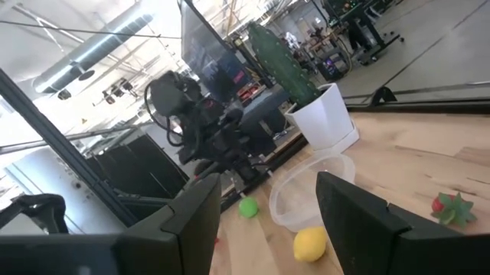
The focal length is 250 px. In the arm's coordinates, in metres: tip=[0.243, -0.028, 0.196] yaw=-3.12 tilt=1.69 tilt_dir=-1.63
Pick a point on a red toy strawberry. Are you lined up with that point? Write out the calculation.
Red toy strawberry: at (452, 208)
Going straight down, the gripper lands: below the picture
Error right in the picture ~ 0.121 m
Error up in the picture ~ 0.136 m
Picture right, in the arm's axes = (cos(yaw), sin(yaw)) = (cos(-3.12), sin(-3.12)) = (-1.000, -0.022)
Picture up, in the arm's axes = (-sin(yaw), cos(yaw)) = (0.022, -1.000)
Move = error right * picture right + error up * picture up = 0.121 * (-1.000, -0.022) + 0.136 * (0.022, -1.000) = (-0.118, -0.139) m
Target = tip + move = (0.243, -0.028) + (-0.118, -0.139) = (0.125, -0.167) m
Length of the move = sqrt((-0.118)**2 + (-0.139)**2) = 0.182 m
Lined up (within 0.02 m)? 0.182 >= 0.02, so no
